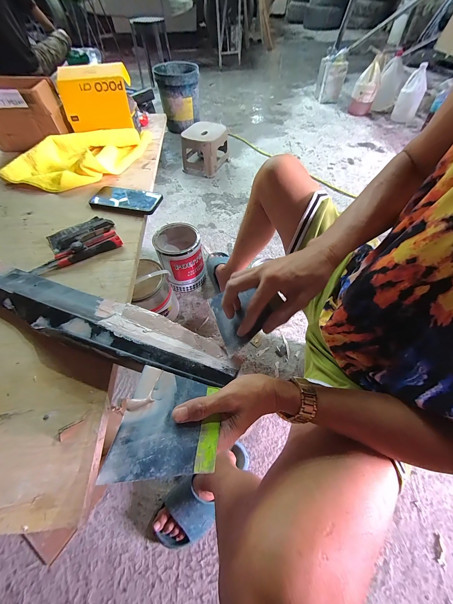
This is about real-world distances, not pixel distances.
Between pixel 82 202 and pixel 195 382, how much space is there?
555 millimetres

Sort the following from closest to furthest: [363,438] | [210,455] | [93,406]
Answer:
[210,455] → [363,438] → [93,406]

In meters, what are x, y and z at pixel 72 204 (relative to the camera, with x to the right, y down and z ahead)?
(-0.381, -0.238, 0.557)

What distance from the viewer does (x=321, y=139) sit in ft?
5.37

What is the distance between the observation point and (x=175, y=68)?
156.4cm

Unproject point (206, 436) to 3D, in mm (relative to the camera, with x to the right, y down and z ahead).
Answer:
(-21, 135, 214)

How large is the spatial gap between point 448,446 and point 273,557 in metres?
0.21

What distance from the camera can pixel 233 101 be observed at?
2.20 m

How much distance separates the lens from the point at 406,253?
23.4 cm

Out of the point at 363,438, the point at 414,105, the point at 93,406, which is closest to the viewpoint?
the point at 363,438

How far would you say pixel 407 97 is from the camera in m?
1.66

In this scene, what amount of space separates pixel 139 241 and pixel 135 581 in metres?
0.75

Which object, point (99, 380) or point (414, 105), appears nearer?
point (99, 380)

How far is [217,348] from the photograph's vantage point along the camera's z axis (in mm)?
315

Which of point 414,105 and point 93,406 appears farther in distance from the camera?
point 414,105

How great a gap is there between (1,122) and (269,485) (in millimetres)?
1079

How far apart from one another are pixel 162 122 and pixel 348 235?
917mm

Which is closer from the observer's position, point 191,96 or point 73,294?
point 73,294

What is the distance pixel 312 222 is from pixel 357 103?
2088 mm

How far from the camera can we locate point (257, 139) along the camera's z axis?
1644 mm

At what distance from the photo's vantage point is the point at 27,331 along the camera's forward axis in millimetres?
340

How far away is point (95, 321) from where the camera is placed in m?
0.34

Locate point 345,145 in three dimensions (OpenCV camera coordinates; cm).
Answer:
(82.7, -108.3, 159.7)
